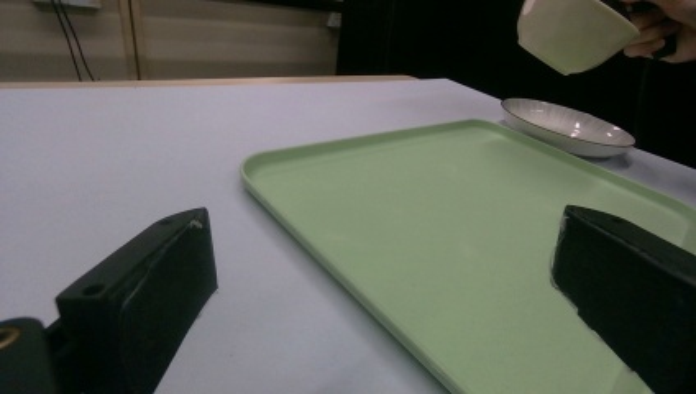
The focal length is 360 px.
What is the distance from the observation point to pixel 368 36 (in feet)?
3.975

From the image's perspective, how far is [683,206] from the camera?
1.142ft

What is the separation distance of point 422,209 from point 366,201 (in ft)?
0.144

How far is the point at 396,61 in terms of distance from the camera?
3.780ft

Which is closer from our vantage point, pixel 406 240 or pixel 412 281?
pixel 412 281

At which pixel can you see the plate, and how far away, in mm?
(568, 125), 541 mm

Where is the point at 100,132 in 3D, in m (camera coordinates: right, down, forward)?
(-0.205, -0.054, 0.295)

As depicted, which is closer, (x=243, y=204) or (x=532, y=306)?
(x=532, y=306)

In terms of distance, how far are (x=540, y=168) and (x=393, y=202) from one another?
22.2 cm

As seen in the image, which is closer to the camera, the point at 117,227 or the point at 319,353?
the point at 319,353

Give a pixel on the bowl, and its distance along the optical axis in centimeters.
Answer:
[576, 33], 34.9 centimeters

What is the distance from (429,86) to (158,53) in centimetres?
112.6

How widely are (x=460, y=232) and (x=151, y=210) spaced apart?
20.8 centimetres

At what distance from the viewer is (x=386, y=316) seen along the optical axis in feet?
0.552

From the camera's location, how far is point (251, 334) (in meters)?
0.160

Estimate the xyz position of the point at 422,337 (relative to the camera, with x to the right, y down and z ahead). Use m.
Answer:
(0.037, 0.069, 0.173)

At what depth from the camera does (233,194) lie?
0.251m

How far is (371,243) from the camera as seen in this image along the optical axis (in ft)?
0.747

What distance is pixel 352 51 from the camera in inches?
51.56
